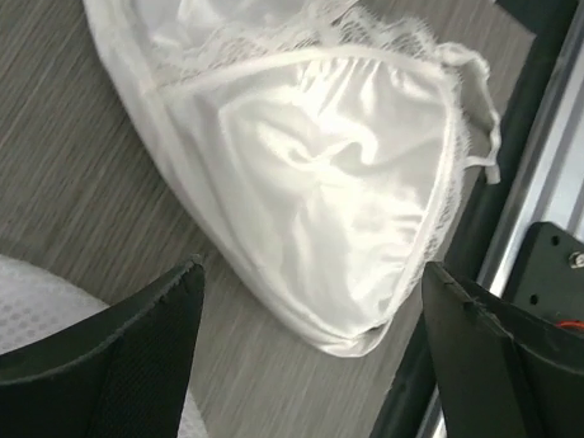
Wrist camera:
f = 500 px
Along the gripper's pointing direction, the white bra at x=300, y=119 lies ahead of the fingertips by 8.3 cm.
